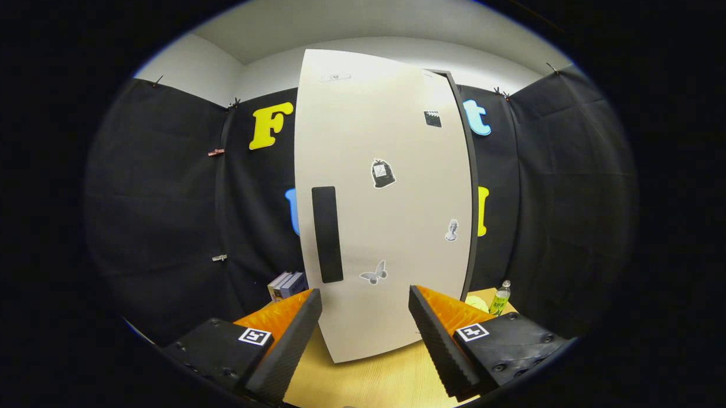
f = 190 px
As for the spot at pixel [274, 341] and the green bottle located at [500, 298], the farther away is the green bottle located at [500, 298].
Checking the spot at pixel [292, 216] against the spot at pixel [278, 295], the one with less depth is the spot at pixel [278, 295].
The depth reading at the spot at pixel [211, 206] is 795 millimetres.
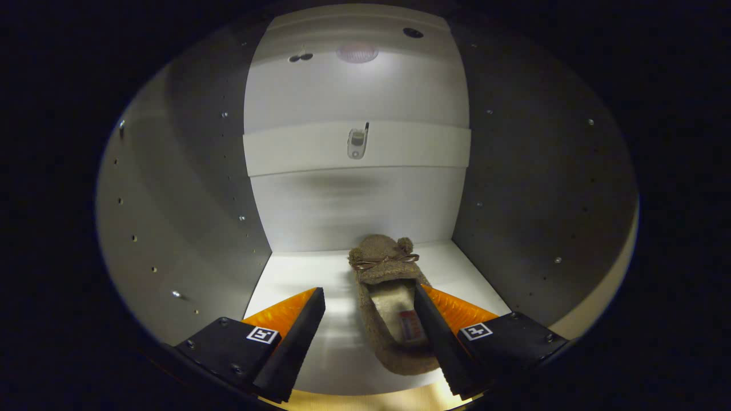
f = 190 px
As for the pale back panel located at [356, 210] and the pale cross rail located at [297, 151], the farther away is the pale back panel.
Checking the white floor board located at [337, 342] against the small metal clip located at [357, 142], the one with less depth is the white floor board.
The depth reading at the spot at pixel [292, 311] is 99 millimetres.
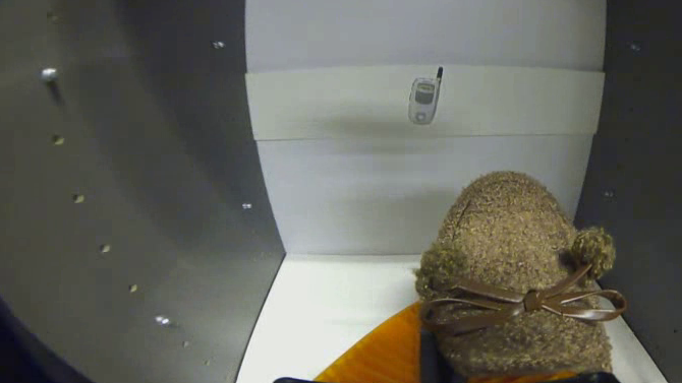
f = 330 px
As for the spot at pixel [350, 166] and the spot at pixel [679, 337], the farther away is the spot at pixel [350, 166].
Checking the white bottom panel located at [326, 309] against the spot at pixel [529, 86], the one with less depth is the spot at pixel [529, 86].
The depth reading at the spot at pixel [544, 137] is 260 millimetres.
